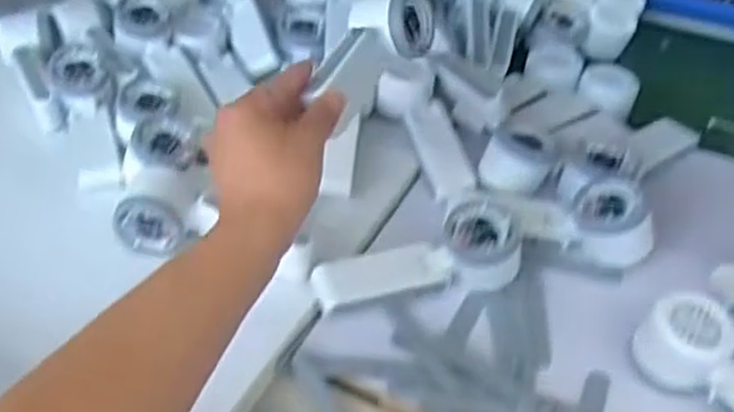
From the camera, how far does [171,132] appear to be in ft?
2.145

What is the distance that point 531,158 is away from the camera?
2.253ft

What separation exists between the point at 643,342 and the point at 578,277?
0.086 metres

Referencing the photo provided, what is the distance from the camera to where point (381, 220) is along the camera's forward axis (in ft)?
2.201

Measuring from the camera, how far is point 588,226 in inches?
24.89

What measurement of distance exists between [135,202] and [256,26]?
276 mm

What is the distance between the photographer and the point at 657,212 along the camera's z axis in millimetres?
736

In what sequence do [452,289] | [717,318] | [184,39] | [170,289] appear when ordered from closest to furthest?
[170,289] < [717,318] < [452,289] < [184,39]

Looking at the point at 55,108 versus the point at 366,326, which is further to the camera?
the point at 55,108

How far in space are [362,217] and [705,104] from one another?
52.3 cm

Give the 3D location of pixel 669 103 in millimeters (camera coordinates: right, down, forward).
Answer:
(376, -129, 973)

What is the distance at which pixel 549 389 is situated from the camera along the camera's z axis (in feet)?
1.854

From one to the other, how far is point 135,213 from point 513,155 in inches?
13.00

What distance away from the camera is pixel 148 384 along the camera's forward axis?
1.180ft

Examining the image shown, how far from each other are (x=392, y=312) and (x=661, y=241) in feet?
0.909

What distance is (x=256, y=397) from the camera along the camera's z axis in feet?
1.801

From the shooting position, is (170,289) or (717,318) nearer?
(170,289)

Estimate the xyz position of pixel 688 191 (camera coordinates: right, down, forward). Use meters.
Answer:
(0.302, -0.014, 0.742)

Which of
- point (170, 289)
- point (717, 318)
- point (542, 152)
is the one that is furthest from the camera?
point (542, 152)

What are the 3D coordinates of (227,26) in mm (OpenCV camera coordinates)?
(-147, -190, 789)

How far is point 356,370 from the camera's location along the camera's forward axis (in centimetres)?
57.0

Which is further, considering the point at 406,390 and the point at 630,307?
the point at 630,307

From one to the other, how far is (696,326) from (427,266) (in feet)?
0.629
